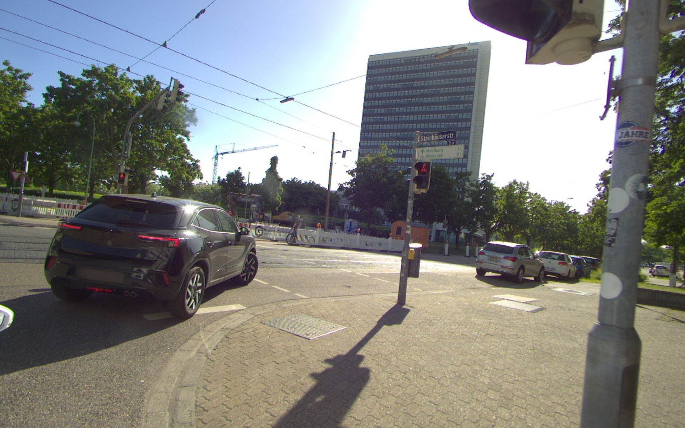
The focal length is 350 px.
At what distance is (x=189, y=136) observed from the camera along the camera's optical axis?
41.2 meters

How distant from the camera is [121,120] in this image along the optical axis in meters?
28.7

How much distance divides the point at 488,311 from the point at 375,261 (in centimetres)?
940

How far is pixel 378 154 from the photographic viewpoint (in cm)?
3672

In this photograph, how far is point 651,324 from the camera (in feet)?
27.3

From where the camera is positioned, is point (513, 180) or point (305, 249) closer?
point (305, 249)

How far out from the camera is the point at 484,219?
5527 centimetres

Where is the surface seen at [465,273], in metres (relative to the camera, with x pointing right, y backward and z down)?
(5.68, -16.54, 2.24)

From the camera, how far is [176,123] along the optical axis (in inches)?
1357

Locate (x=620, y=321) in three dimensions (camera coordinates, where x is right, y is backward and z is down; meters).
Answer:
(6.44, -8.19, 2.19)

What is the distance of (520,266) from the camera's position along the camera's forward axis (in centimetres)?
1502

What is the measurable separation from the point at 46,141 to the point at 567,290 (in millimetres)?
37987

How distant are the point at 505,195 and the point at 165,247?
191 feet

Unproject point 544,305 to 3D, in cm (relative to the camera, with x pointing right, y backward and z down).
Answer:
(547, -961, 214)

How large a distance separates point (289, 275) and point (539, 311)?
6287 mm

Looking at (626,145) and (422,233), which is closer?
(626,145)

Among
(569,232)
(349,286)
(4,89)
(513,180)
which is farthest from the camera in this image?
(569,232)

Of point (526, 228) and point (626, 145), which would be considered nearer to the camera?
point (626, 145)

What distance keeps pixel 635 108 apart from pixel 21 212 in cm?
2845

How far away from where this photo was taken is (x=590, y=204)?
30.4 meters

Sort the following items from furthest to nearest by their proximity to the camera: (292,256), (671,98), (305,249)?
(305,249) > (292,256) > (671,98)

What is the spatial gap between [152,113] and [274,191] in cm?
1833

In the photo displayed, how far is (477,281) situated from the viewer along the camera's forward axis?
14.0 metres
